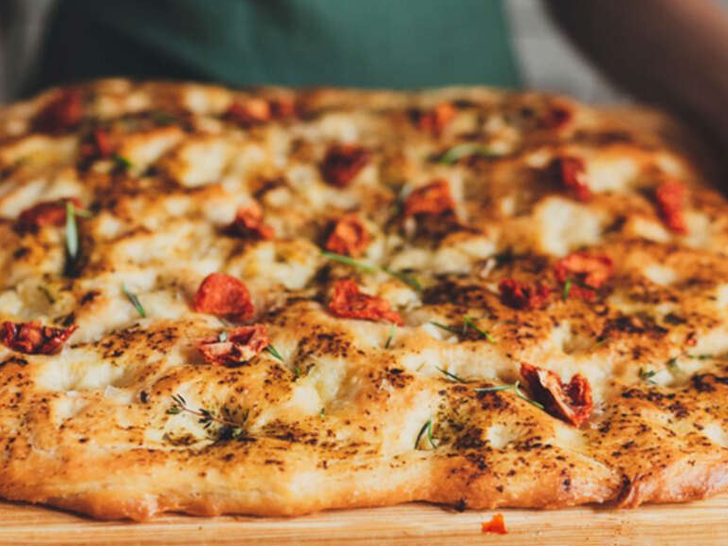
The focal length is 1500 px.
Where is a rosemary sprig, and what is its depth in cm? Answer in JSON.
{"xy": [373, 267], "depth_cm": 60.1}
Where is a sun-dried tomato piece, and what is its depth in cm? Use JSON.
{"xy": [34, 336], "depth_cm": 55.0}
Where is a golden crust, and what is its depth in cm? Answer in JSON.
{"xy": [323, 365], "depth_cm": 54.5}
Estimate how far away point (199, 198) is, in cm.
63.4
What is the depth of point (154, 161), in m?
0.67
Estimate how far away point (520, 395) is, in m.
0.54
